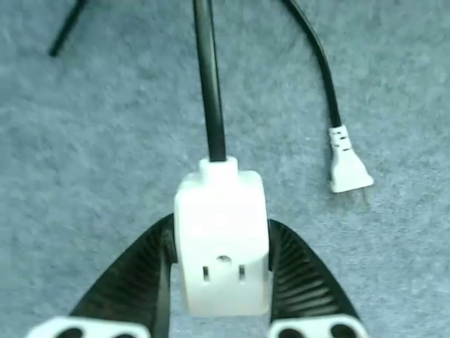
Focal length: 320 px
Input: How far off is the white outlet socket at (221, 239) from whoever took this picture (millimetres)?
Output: 110
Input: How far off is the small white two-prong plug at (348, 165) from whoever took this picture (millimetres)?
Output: 194
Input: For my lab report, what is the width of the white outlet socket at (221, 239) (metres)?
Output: 0.032
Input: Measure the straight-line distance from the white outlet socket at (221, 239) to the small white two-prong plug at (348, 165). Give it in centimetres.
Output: 11.5
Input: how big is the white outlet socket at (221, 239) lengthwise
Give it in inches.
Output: 2.3
